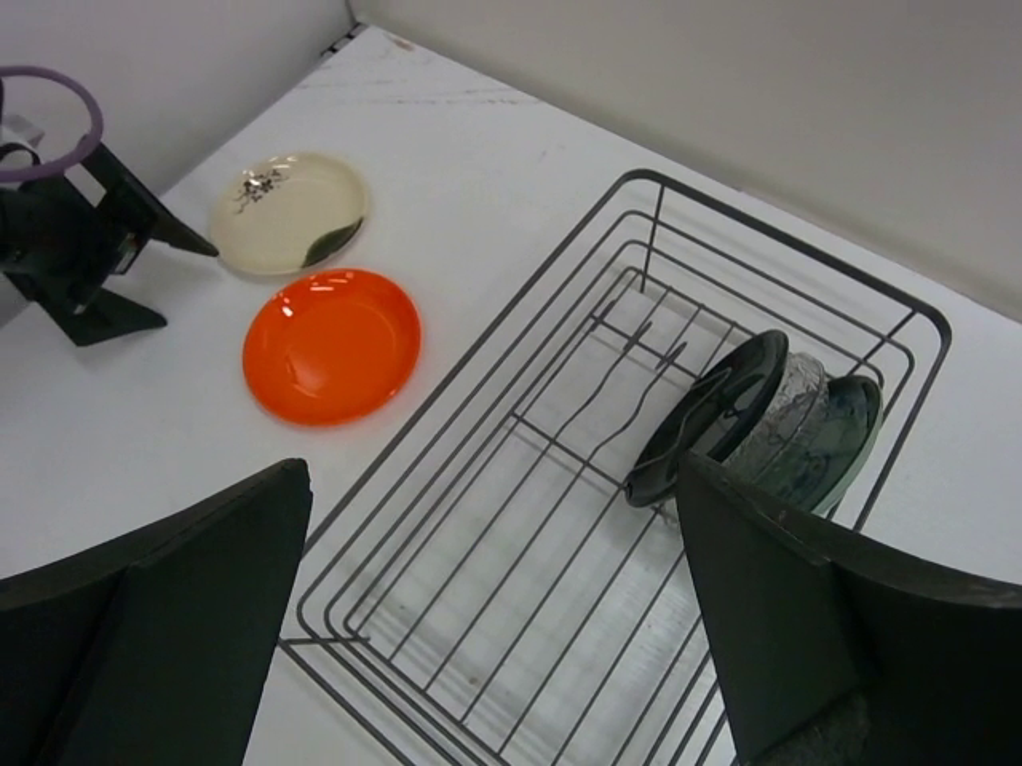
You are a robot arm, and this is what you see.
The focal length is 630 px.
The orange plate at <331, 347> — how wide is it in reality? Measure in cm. 15.0 centimeters
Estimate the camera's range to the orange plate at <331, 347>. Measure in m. 0.540 meters
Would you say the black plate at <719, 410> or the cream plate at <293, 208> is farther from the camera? The cream plate
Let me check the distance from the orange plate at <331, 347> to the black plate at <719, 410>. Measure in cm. 32.5 centimeters
